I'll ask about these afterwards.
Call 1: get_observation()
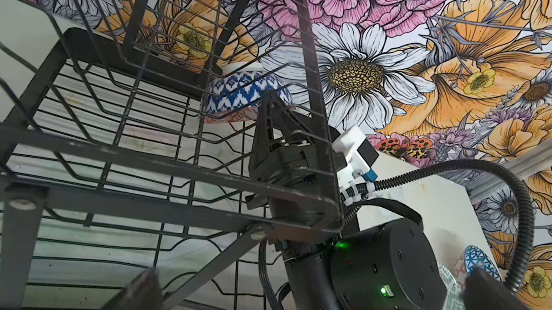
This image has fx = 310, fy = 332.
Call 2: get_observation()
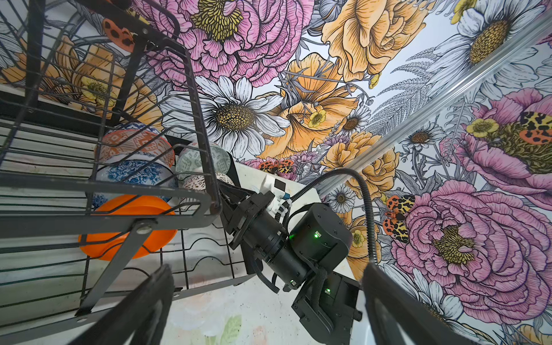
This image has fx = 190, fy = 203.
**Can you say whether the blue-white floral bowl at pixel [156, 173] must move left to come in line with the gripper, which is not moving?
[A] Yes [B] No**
B

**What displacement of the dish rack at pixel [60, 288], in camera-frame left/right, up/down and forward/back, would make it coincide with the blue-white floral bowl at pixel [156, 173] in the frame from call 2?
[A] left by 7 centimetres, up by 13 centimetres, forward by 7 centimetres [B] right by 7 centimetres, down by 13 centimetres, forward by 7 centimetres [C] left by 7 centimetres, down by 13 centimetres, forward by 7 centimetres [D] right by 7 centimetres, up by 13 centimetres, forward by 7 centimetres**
D

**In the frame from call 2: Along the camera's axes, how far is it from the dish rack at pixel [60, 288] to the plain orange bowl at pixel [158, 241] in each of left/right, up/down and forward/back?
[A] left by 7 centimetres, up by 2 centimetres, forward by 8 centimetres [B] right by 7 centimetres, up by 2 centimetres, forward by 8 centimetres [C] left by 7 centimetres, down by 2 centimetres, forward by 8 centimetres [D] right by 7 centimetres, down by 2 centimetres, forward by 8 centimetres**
B

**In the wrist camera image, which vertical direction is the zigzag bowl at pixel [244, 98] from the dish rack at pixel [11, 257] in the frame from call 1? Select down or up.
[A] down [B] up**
B

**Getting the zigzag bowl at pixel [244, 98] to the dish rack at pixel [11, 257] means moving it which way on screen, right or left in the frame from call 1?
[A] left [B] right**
A

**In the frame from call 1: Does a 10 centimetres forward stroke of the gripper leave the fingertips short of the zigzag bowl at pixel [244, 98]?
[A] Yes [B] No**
A

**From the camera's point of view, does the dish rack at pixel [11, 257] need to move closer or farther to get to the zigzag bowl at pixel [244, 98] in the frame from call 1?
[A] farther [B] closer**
A

